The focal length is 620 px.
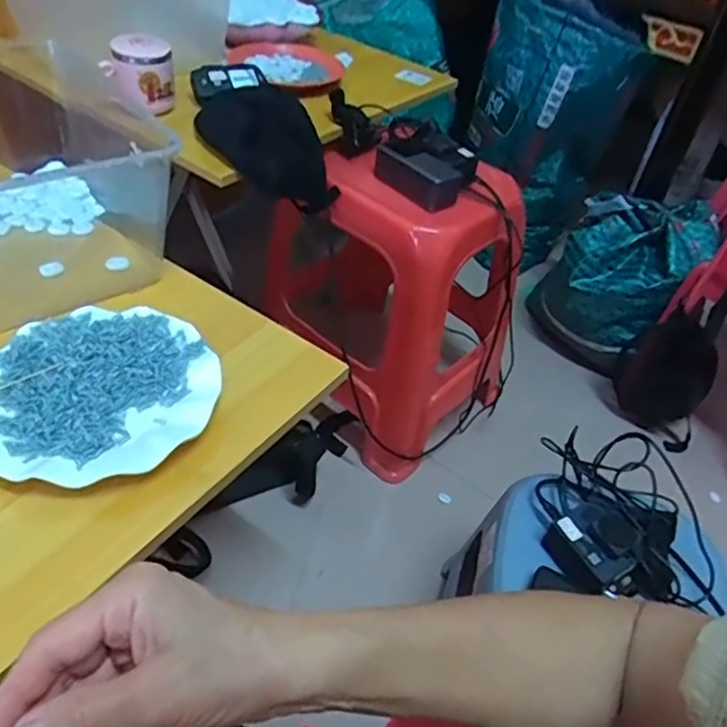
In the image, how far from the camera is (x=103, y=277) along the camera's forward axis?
1.994ft

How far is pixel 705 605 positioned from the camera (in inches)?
24.77

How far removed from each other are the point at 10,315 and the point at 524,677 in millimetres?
515

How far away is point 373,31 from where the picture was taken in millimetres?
1332

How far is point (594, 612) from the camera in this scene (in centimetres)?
35.7

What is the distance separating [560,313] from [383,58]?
22.55 inches

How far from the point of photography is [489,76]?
1.263 meters

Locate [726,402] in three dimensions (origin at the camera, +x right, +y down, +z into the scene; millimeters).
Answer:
(695, 75, 1181)

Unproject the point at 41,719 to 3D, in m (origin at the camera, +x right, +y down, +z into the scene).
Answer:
(-0.130, 0.144, 0.250)

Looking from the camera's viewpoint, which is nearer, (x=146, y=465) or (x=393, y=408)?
(x=146, y=465)

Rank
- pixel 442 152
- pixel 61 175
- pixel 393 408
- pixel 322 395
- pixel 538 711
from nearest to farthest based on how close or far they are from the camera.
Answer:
pixel 538 711 < pixel 322 395 < pixel 61 175 < pixel 442 152 < pixel 393 408

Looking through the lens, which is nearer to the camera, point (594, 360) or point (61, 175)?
point (61, 175)

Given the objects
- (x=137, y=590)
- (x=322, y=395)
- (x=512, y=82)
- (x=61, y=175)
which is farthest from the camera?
(x=512, y=82)

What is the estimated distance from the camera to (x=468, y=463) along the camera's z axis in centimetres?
108.1

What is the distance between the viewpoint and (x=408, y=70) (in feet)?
3.483

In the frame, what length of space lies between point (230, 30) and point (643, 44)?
0.704 metres

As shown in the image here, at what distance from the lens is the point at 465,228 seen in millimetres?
852

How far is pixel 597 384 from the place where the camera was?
1.271 m

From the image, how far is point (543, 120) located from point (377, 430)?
2.308 ft

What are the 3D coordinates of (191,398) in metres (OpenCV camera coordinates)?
(-0.140, 0.028, 0.500)

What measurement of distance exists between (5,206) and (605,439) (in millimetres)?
978

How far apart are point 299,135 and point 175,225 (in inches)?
14.92

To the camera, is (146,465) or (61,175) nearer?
(146,465)
